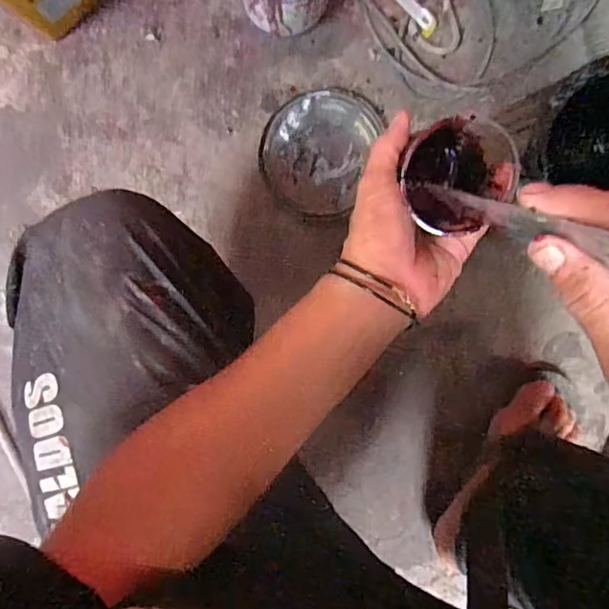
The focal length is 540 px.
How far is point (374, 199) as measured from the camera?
36.5cm

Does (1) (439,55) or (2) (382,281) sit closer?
(2) (382,281)

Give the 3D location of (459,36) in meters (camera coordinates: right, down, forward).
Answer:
(0.179, -0.313, 0.636)

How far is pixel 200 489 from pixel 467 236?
0.827ft

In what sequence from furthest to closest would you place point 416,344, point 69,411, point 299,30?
1. point 416,344
2. point 299,30
3. point 69,411

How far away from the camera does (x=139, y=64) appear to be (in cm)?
62.0

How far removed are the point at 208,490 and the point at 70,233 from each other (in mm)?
197

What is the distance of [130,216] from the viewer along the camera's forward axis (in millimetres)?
379

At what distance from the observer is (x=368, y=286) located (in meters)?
0.360

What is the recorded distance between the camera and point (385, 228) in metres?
0.360

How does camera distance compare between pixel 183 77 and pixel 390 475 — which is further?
pixel 390 475

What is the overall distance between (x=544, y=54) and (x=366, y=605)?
1.994 ft

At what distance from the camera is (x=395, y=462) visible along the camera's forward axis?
0.719 m

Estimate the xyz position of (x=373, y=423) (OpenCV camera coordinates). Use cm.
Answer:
(8.8, 15.3, 71.8)

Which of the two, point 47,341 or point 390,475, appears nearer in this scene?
point 47,341

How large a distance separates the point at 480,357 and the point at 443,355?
42 millimetres

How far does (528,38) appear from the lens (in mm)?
642

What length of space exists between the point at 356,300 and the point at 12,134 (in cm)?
52.1

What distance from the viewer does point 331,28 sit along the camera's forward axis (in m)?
0.627

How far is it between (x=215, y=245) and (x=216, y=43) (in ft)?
0.787

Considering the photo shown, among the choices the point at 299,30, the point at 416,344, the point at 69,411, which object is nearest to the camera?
the point at 69,411

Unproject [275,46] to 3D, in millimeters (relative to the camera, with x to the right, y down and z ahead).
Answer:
(-35, -305, 623)

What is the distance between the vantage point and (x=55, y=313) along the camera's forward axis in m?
0.357
